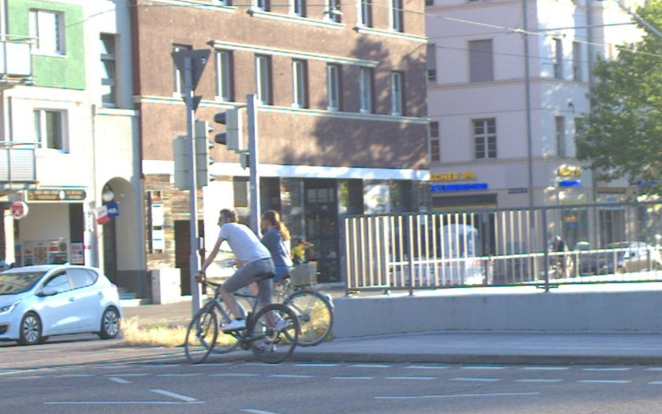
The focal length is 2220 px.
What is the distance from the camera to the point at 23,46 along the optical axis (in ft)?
196

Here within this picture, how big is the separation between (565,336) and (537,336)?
46cm

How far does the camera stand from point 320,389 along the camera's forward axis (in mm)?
20830

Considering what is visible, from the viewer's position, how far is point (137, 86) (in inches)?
2639

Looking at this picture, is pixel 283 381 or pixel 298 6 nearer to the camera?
pixel 283 381

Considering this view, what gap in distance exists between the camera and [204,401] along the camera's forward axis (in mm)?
20033

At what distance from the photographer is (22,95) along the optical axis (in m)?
61.2

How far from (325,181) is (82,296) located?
39.7m

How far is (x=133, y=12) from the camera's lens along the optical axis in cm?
6663

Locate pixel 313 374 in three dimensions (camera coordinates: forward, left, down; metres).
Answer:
(23.26, 0.19, 1.74)

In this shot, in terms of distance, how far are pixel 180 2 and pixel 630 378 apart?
48.0m

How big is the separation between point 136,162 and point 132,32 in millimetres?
3999

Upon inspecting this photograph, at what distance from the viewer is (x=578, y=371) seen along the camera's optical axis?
904 inches

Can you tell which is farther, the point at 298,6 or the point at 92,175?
the point at 298,6

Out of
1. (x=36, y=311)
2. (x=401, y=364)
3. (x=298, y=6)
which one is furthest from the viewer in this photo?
(x=298, y=6)

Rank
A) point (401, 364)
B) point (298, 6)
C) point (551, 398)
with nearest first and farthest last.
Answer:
point (551, 398), point (401, 364), point (298, 6)

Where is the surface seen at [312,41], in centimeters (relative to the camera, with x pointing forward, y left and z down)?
(7602, 64, -558)

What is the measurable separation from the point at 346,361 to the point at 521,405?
6678mm

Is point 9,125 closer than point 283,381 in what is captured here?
No

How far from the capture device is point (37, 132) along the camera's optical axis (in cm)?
6161

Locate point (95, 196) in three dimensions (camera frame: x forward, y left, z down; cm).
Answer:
(6464, 686, -30)

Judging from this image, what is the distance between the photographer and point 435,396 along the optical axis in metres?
20.1

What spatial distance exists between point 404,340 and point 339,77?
50580 millimetres
